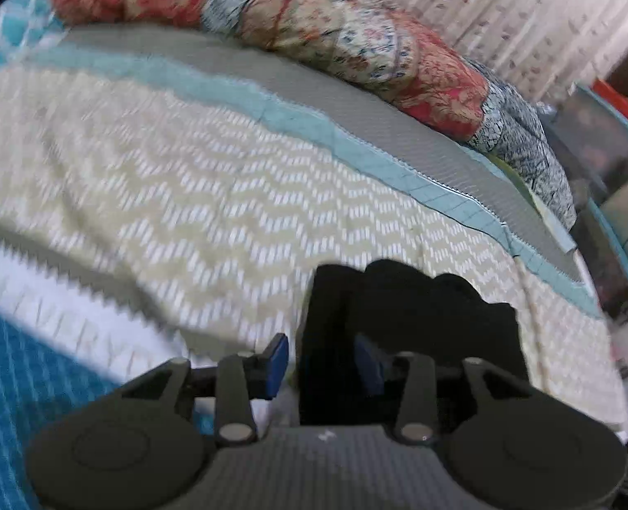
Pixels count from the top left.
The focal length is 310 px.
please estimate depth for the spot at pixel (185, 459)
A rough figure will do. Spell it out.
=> Forty-six millimetres
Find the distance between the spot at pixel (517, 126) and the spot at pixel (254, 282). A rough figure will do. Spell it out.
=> Eight hundred eight millimetres
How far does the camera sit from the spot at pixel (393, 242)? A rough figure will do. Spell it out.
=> Three hundred twelve millimetres
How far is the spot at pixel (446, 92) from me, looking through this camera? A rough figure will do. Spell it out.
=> Five hundred forty-seven millimetres
